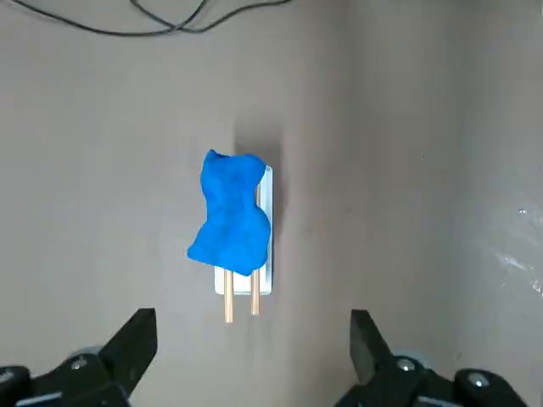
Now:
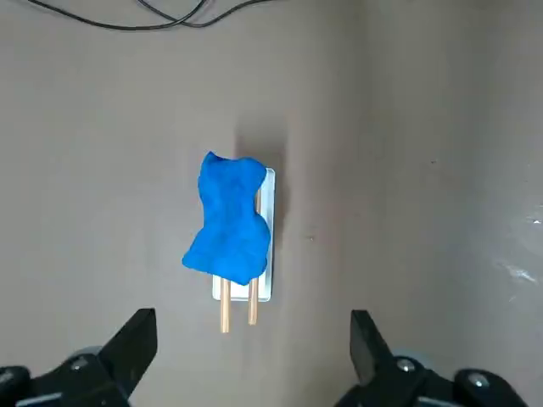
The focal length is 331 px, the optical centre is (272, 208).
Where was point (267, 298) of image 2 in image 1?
[268, 291]
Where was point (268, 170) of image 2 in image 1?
[267, 167]
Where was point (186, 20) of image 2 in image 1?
[184, 26]
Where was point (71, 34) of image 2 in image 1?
[75, 40]
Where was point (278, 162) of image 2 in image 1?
[276, 160]
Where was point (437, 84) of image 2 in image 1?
[426, 83]
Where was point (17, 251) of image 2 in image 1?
[24, 251]
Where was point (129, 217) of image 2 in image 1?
[133, 215]
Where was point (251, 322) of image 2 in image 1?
[254, 312]
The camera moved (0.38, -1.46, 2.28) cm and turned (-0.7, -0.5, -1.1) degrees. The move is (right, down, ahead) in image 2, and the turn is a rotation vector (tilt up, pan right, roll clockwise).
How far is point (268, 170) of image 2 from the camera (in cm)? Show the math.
Same point in image 1: (267, 167)
Lens distortion: small
Corrected for the turn = (267, 167) rotated by (0.7, 0.5, 1.1) degrees = (271, 163)
Parallax in y = 163 − 170 = -7 px, too small to triangulate
Depth by eye ≈ 56.7 cm
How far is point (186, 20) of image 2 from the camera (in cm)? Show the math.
Same point in image 1: (184, 26)
Lens distortion: small
Corrected for the turn = (184, 26) rotated by (0.7, 0.5, 1.1) degrees = (190, 19)
Parallax in x = 190 − 186 = 4 px, too small to triangulate
Depth by eye ≈ 55.8 cm
